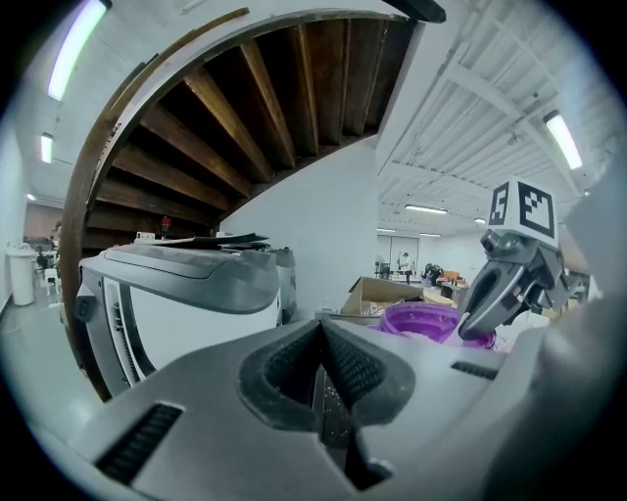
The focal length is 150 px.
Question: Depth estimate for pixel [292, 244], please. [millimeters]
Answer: about 1458 mm

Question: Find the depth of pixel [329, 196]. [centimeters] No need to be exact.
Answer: about 144 cm

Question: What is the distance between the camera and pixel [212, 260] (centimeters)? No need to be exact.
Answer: about 27 cm

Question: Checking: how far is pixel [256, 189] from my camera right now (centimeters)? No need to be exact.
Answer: about 140 cm

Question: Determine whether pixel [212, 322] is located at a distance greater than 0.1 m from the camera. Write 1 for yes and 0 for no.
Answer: 1

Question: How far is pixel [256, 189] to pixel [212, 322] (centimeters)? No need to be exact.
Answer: about 147 cm

